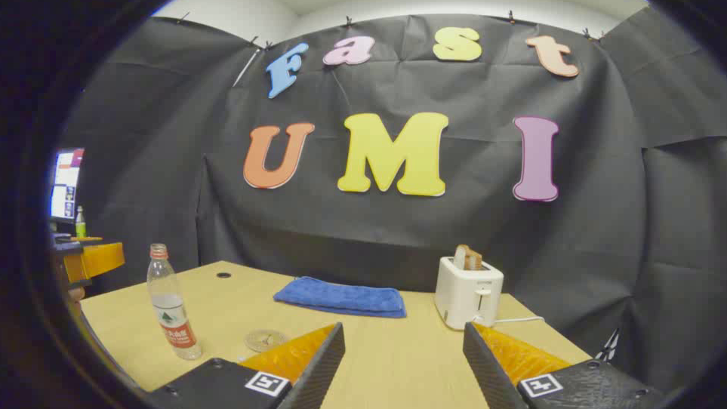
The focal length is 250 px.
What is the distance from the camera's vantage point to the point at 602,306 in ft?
1.471

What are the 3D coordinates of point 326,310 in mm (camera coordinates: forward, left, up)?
(601, 107, -312)

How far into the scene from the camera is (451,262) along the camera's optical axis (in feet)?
2.017

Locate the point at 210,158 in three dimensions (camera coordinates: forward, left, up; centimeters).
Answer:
(88.4, 64.5, 23.6)

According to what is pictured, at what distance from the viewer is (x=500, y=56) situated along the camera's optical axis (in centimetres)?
65.8

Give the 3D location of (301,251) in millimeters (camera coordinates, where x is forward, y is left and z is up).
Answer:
(869, 227, -185)

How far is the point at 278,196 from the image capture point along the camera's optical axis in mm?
891

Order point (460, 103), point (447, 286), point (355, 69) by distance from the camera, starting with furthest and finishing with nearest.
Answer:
point (355, 69), point (460, 103), point (447, 286)

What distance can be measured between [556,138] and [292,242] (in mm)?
969

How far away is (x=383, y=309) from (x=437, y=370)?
27.8 centimetres

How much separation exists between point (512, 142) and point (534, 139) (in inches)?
2.96

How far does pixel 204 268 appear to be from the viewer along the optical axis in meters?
0.864

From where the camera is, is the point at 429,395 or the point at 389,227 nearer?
the point at 429,395

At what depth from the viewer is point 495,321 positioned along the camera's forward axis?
19.48 inches

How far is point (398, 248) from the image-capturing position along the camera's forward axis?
0.762 meters

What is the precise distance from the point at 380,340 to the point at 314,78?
108.3cm

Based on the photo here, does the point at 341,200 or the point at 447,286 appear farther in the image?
the point at 341,200

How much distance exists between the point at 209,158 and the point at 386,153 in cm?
72.7

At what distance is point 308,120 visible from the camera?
0.910 m

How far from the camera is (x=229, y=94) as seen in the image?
0.938 m

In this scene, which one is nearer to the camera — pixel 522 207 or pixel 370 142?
pixel 522 207

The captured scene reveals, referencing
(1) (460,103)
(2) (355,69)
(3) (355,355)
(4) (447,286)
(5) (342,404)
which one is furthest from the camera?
(2) (355,69)

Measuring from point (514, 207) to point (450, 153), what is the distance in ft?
0.872
